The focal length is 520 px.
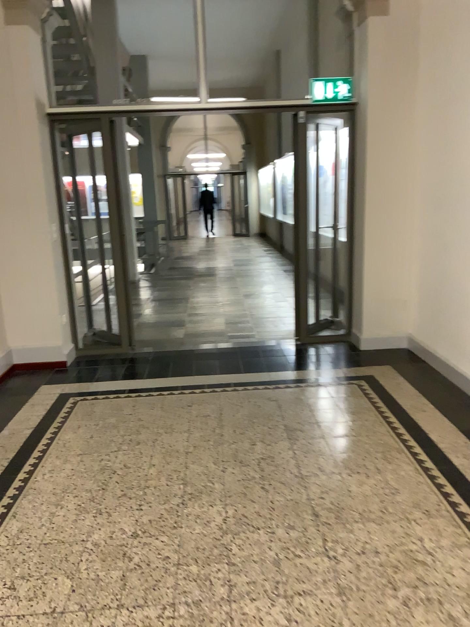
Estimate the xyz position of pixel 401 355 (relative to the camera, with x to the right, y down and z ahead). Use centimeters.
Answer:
(145, 38, 457)

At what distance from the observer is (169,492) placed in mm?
2578

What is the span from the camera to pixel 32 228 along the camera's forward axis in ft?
14.4

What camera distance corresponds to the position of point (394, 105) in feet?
14.2

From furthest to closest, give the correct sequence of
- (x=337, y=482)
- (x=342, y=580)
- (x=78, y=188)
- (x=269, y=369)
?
(x=78, y=188) → (x=269, y=369) → (x=337, y=482) → (x=342, y=580)

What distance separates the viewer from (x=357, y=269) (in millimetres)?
4723

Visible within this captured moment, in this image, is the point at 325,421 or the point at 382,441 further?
the point at 325,421

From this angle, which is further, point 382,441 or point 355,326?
point 355,326

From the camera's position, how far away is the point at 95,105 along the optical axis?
4523 mm

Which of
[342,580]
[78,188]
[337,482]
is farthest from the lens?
[78,188]

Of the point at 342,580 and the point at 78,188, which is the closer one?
the point at 342,580

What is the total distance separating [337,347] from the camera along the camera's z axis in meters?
4.78

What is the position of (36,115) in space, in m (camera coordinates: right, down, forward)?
(-1.65, -1.63, 4.32)

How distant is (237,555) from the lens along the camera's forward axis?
211 centimetres

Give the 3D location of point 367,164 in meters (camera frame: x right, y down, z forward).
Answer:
(1.12, -1.25, 4.43)

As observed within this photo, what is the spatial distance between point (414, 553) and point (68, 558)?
1.40m

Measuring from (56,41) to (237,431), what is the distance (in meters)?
3.57

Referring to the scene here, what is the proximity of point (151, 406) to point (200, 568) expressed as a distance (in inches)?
66.8

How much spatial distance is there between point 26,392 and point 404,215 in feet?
11.3

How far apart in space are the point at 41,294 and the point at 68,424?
1540mm

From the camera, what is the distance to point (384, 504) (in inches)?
95.3

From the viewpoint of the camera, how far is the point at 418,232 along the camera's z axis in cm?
450

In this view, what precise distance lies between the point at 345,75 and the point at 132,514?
4.03 metres
